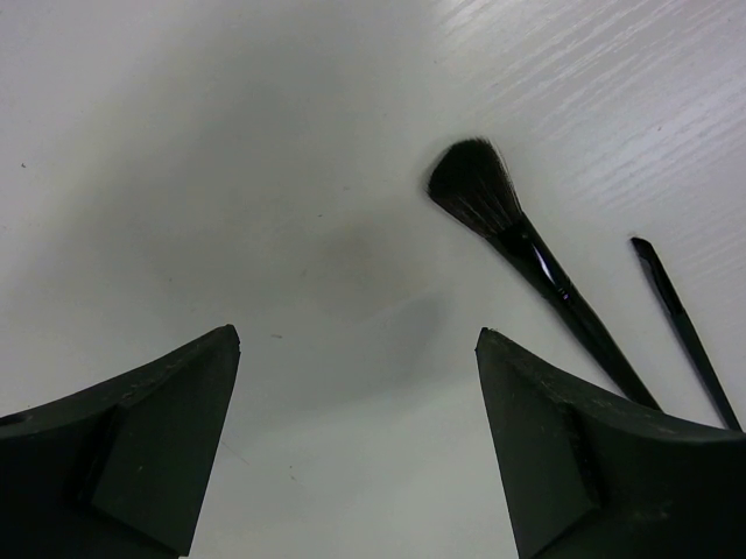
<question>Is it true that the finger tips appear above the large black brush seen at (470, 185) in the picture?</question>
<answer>No.</answer>
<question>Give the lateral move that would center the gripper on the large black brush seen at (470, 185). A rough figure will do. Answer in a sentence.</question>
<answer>With respect to the gripper tips, the lateral displacement of the large black brush seen at (470, 185) is 4 cm to the right.</answer>
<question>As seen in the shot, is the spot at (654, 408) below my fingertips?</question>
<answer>Yes.</answer>
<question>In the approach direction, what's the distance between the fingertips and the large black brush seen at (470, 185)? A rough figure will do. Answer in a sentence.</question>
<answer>Along where the gripper points, the separation between its tips and the large black brush seen at (470, 185) is 4 cm.</answer>
